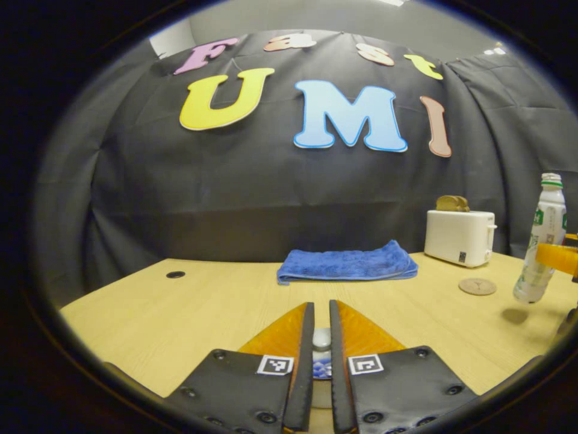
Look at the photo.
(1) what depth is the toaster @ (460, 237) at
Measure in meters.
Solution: about 0.378m
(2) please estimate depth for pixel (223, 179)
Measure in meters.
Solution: about 0.577m
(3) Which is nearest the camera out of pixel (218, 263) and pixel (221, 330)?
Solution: pixel (221, 330)
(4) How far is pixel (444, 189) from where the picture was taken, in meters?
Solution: about 0.541m
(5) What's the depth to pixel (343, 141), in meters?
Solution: about 0.549m
